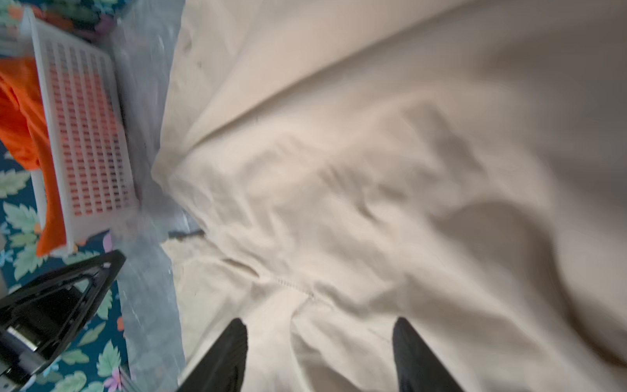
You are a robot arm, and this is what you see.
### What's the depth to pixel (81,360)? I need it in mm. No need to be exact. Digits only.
660

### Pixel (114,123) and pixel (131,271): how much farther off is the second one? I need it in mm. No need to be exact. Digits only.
102

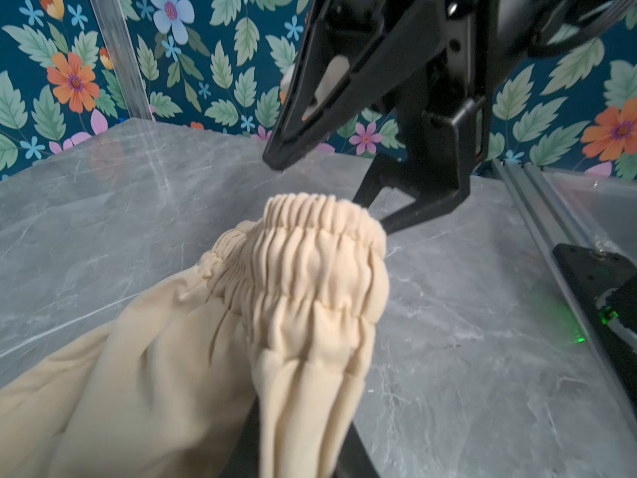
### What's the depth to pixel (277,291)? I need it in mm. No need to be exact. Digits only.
71

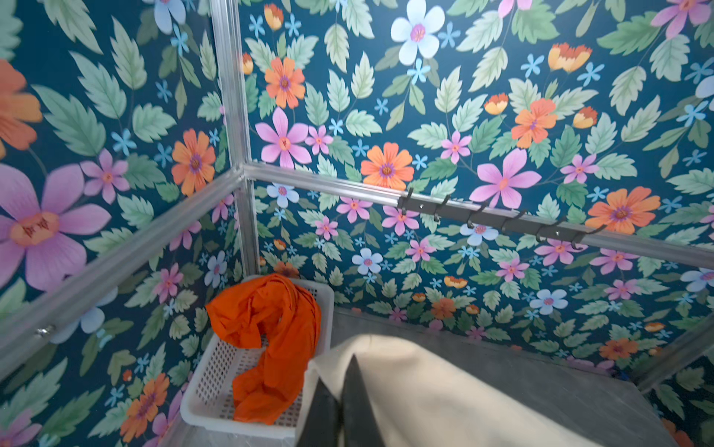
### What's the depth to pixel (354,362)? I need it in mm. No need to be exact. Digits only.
86

